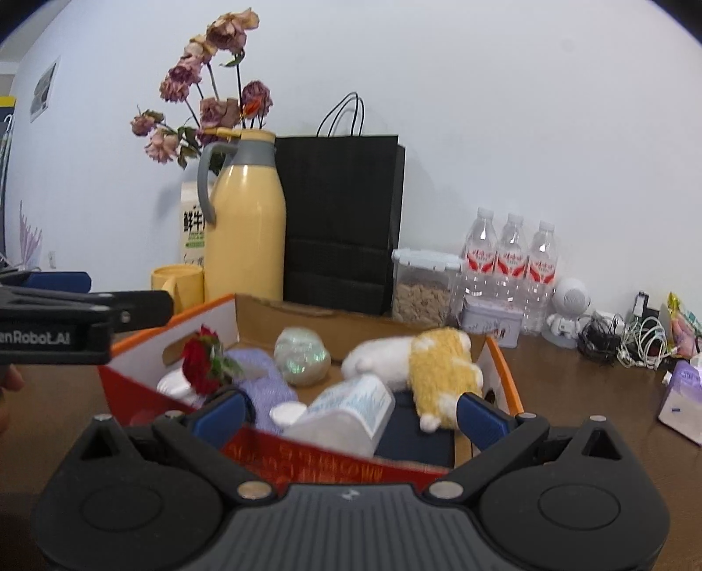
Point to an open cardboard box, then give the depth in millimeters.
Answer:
(281, 314), 399 millimeters

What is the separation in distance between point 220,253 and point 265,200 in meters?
0.11

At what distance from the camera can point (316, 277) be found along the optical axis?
1.937 ft

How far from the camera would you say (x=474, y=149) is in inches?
21.34

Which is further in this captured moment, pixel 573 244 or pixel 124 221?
pixel 124 221

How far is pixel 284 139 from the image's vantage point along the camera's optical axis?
545 mm

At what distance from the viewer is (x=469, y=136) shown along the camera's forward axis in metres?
0.54

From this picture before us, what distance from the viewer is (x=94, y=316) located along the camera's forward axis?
96mm

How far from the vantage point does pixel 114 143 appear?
2.544 feet

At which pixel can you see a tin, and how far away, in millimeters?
(492, 323), 502 millimeters

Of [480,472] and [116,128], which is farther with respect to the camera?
[116,128]

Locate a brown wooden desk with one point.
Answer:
(571, 395)

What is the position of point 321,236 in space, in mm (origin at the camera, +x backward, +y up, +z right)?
(-571, 145, -54)

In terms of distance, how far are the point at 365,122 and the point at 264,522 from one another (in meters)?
0.69

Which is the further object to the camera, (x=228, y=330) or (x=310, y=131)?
(x=310, y=131)

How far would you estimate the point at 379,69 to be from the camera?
0.54m

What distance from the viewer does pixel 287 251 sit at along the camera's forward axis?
59.5 cm

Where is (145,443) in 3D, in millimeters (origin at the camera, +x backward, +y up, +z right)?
(-72, -35, -57)

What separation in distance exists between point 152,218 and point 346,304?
67.6 centimetres

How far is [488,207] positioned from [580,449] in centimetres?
60.0
